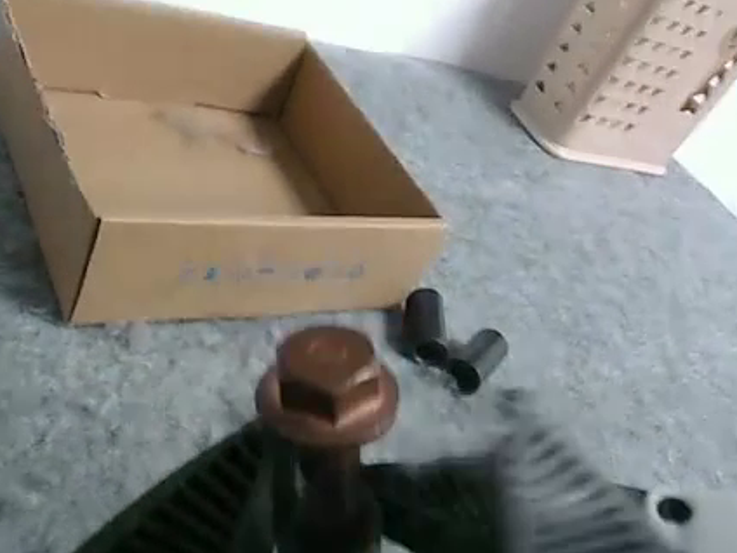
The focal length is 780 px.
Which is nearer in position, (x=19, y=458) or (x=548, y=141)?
(x=19, y=458)

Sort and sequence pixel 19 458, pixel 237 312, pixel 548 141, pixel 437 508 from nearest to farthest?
1. pixel 437 508
2. pixel 19 458
3. pixel 237 312
4. pixel 548 141

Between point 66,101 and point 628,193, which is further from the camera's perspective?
point 628,193

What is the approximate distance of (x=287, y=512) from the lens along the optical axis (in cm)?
11.8

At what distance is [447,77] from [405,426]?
38.6 cm

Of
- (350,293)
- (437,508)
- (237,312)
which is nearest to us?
(437,508)

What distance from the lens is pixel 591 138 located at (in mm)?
617

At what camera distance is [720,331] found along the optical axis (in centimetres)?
50.2

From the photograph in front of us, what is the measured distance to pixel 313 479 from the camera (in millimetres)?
114

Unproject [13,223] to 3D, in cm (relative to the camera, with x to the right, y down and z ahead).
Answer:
(-13.6, -2.0, 29.8)

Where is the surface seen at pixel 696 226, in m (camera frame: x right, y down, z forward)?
(0.257, -0.039, 0.627)

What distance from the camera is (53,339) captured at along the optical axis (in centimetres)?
26.6

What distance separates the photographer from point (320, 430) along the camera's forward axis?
106mm

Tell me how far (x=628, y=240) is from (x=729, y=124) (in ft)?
1.548

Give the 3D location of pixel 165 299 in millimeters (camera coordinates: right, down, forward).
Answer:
(-74, 9, 283)

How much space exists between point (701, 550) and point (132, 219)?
0.610 ft

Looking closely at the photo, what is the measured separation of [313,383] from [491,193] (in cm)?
41.9

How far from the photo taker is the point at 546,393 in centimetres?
37.1

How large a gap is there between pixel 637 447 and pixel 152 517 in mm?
315

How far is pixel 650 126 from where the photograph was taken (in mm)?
640

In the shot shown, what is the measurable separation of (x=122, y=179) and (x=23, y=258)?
7.0cm

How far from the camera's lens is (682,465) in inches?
14.77
